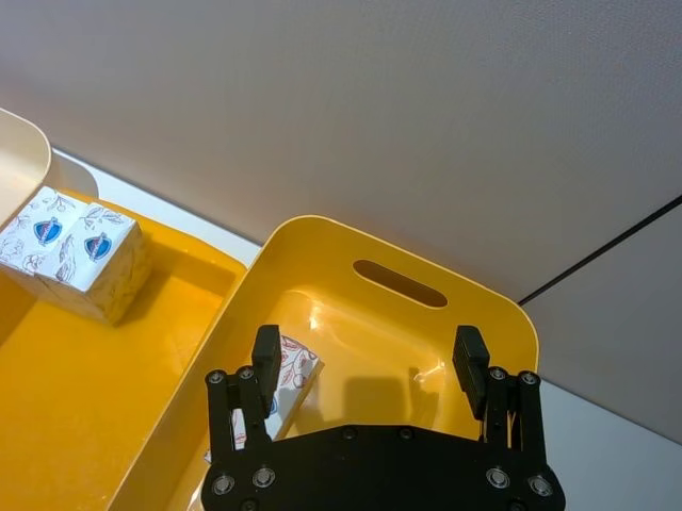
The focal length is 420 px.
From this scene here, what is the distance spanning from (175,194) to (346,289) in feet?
0.62

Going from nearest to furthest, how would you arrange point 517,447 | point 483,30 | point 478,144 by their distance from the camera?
point 517,447 → point 483,30 → point 478,144

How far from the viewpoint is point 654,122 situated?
0.534 feet

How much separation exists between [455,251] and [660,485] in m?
0.32

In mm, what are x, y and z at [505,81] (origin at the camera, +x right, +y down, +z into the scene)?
(68, -73, 174)

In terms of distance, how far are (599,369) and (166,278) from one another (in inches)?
14.94

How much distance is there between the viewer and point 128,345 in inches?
13.79

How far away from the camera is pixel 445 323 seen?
0.35 metres

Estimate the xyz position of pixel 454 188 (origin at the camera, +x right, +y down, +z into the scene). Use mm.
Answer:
(64, -38, 240)

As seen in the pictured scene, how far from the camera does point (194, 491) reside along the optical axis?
1.008ft

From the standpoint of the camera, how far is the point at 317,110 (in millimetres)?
234

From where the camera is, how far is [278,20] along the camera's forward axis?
19.6 centimetres

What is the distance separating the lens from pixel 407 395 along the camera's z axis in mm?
374

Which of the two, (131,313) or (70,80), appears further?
(131,313)

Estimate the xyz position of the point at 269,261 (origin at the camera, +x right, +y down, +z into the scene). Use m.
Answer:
(-0.055, 0.004, 0.313)

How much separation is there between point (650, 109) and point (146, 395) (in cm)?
37.1

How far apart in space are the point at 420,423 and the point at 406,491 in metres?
0.28

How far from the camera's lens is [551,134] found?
18.6cm

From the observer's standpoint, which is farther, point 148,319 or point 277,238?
point 148,319

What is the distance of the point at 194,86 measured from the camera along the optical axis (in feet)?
0.85

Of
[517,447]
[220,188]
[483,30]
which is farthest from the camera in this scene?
[220,188]

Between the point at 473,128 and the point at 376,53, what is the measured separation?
58 mm

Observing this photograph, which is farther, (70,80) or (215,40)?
(70,80)
